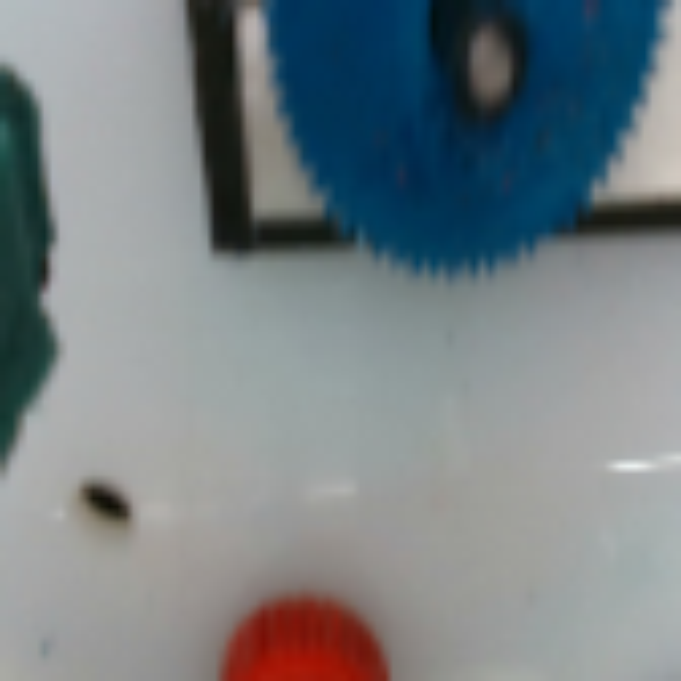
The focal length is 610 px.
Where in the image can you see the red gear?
(295,644)

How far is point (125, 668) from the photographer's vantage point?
0.36m

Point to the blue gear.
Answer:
(441, 125)
